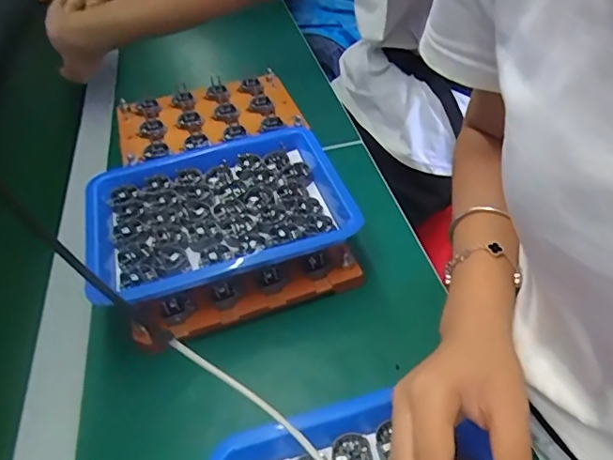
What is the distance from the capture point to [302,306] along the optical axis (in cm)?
44.2

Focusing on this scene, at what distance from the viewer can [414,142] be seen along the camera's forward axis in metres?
0.77

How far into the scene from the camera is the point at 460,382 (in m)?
0.26

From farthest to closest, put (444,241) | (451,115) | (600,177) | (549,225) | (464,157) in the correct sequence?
(444,241) > (451,115) > (464,157) > (549,225) > (600,177)

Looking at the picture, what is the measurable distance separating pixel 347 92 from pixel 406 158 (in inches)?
7.47

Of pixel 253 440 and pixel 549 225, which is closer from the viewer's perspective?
pixel 549 225

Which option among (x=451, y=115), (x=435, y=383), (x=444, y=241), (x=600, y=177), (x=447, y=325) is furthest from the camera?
(x=444, y=241)

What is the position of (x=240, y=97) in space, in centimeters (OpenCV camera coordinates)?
(-7.4, -15.1, 60.4)

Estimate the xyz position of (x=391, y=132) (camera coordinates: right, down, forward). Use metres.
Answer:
(0.132, -0.150, 0.803)

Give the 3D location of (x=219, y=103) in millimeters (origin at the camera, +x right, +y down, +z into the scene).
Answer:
(-97, -142, 598)

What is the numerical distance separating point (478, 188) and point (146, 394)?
29.1cm

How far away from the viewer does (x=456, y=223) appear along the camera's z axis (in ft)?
1.24

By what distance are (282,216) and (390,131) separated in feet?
1.32

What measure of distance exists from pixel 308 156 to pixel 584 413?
1.114 ft

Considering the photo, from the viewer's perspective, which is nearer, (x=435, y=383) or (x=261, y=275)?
(x=435, y=383)

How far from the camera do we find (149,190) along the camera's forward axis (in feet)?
1.65

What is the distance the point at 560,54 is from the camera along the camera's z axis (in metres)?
0.22

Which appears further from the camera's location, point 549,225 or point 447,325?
point 447,325

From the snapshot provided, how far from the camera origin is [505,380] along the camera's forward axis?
10.39 inches

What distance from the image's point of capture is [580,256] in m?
0.22

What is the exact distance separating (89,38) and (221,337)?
1.379 feet

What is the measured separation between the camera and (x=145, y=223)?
1.531 ft

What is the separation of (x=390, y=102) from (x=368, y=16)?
0.14 metres
